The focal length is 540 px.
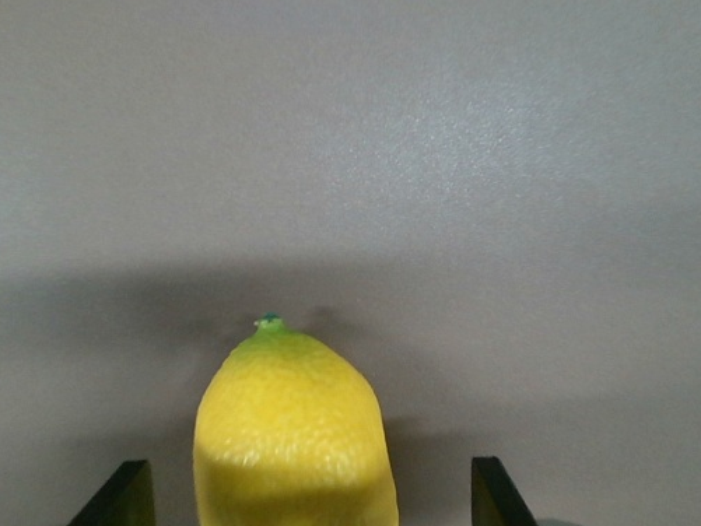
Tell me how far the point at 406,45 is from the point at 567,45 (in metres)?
0.056

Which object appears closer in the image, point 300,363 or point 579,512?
point 300,363

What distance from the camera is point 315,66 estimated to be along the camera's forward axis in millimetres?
188

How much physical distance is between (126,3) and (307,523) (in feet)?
0.580

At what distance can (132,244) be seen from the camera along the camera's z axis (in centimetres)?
19.3

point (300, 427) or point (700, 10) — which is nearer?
point (300, 427)

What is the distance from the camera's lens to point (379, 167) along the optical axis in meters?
0.191

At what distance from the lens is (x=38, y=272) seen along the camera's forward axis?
193 millimetres

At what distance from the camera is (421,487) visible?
200 mm

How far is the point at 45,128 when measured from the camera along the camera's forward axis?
0.621 ft

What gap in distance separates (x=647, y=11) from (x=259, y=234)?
155 millimetres

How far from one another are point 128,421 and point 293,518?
91 millimetres

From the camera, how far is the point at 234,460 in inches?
5.63

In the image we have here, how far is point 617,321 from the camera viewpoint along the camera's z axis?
0.195 meters

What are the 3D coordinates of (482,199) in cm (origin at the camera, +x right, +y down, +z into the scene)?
(4.6, -2.2, 19.2)

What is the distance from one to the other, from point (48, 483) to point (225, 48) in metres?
0.172

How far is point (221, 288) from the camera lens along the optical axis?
7.64 inches

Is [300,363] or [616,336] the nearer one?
[300,363]

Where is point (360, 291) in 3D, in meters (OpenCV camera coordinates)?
(0.004, 0.010, 0.194)

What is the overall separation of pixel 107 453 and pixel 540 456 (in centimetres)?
16.1

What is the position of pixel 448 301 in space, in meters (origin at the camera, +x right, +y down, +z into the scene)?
(0.035, 0.014, 0.195)
